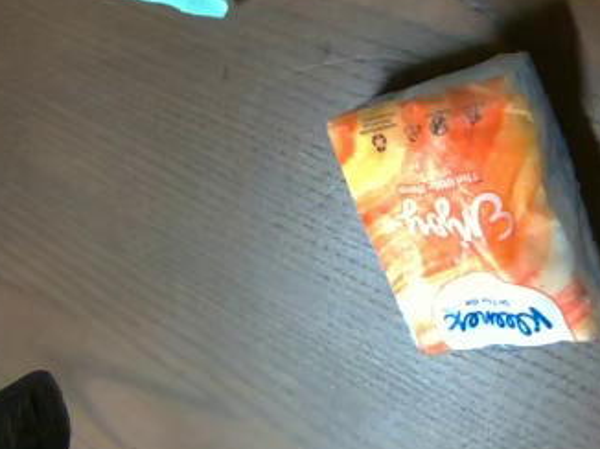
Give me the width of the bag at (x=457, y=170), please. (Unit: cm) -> 5.4 cm
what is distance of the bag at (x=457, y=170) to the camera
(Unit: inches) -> 5.6 in
